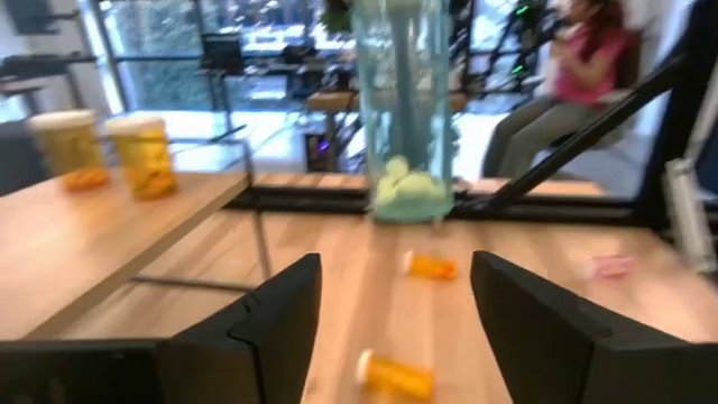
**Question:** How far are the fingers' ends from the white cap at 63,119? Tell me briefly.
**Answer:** The white cap at 63,119 lies roughly 34.7 cm from the fingertips.

